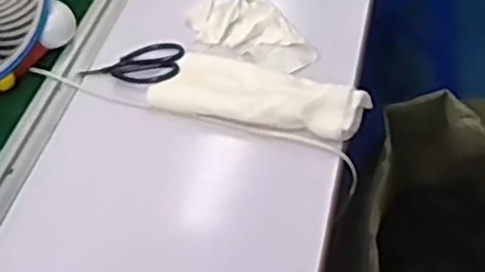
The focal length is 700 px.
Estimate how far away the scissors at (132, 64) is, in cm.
77.9
